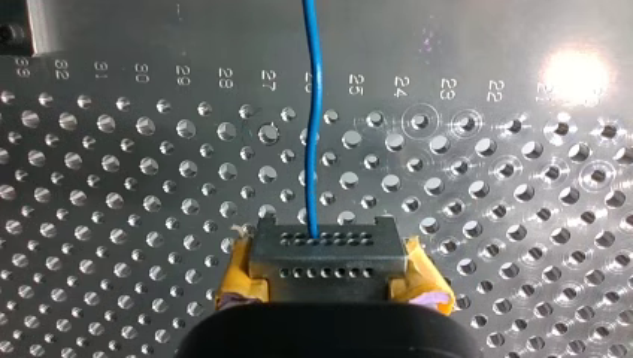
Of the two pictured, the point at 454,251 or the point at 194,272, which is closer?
the point at 454,251

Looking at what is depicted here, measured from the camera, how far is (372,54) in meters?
0.196

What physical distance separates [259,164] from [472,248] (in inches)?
4.39

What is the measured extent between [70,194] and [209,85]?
0.318 ft

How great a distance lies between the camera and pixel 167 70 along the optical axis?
20.8cm

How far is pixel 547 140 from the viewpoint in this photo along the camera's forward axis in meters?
0.199

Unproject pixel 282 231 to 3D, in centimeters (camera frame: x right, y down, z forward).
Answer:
(-1.1, 1.3, 14.1)

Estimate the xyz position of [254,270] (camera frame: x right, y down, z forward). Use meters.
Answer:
(-0.019, 0.023, 0.131)

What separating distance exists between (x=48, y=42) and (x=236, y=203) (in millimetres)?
115

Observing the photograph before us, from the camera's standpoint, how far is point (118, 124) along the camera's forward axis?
21.9 cm

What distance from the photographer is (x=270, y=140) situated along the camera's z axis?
21.3cm

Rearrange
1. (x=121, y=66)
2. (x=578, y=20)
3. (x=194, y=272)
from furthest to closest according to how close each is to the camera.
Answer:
(x=194, y=272) → (x=121, y=66) → (x=578, y=20)

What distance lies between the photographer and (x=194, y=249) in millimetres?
237

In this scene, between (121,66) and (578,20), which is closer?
(578,20)

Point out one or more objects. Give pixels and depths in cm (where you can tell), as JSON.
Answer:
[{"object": "dark grey block", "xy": [329, 267], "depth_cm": 13.0}, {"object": "cable", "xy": [314, 149]}]

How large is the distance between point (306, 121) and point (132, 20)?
0.090 metres

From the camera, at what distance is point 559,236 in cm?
21.3

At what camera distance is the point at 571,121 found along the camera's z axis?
195 mm
